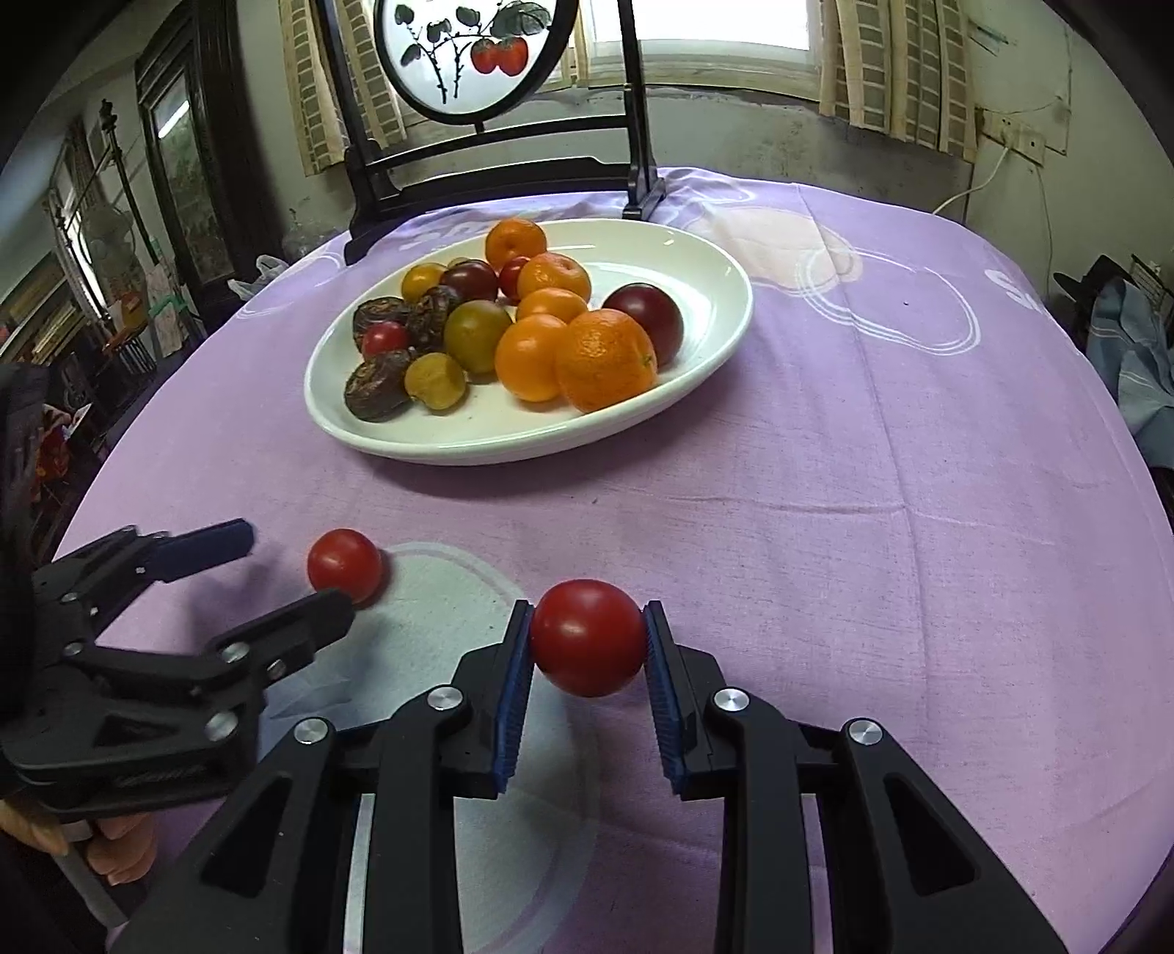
camera range to the orange fruit @ 605,359 (meters): 0.163
the red tomato @ 588,643 aperture needed (meters): 0.028
